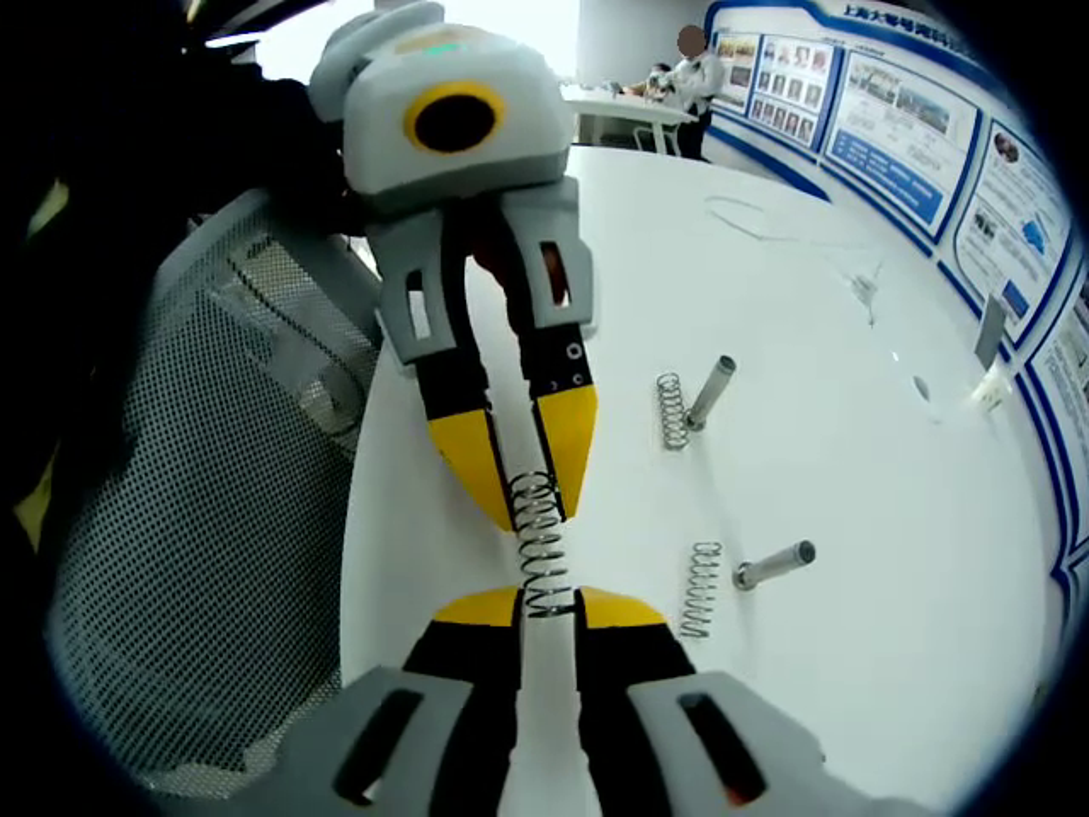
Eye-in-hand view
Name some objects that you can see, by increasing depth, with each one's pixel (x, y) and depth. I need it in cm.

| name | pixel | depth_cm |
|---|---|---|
| metal pin | [747, 576] | 15.9 |
| metal pin | [724, 368] | 17.5 |

